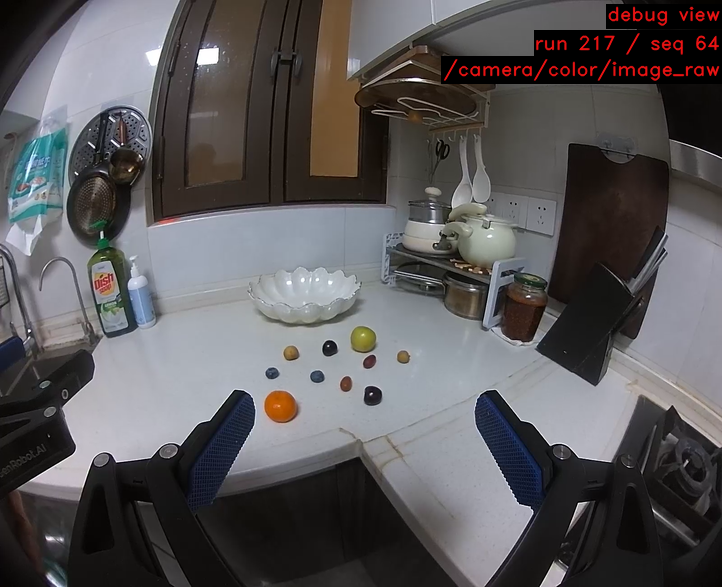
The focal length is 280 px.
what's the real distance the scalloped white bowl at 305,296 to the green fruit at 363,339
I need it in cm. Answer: ~32.0 cm
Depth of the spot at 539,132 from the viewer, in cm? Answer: ~51.3 cm
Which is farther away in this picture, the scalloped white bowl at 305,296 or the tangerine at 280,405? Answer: The scalloped white bowl
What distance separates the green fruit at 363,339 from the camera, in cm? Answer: ~51.6 cm
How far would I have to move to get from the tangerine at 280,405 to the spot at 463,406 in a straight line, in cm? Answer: ~27.1 cm
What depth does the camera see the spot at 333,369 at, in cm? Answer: ~48.0 cm
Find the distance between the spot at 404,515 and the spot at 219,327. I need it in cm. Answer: ~55.9 cm
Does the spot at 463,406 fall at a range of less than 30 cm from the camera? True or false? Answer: False
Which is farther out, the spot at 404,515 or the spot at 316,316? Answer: The spot at 316,316
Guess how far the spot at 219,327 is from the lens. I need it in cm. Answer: ~59.9 cm
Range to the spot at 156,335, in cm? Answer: ~53.7 cm
